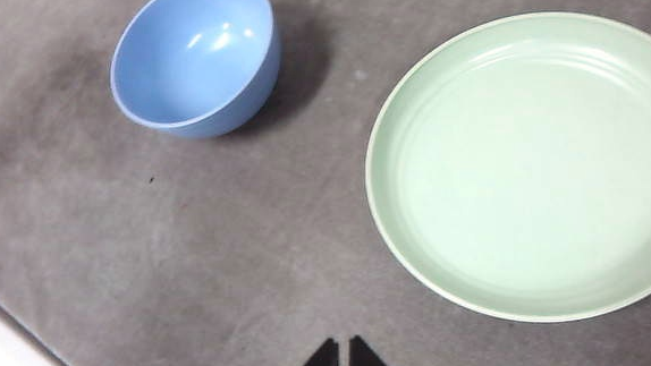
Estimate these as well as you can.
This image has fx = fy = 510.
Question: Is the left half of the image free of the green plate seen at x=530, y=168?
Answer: yes

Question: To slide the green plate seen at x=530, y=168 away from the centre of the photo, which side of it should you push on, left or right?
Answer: left

